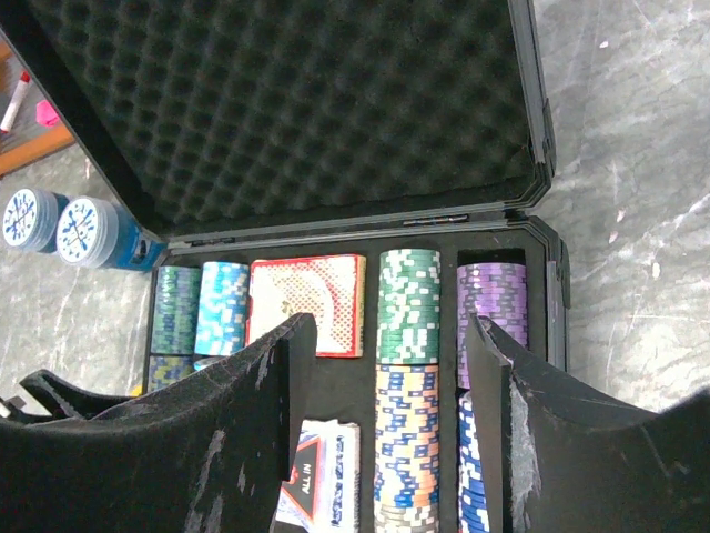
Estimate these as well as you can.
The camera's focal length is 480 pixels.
**Question:** Please say distance from gripper finger tip until the case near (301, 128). No need to be exact. Say it as you would aloud.
**Answer:** Two hundred five millimetres

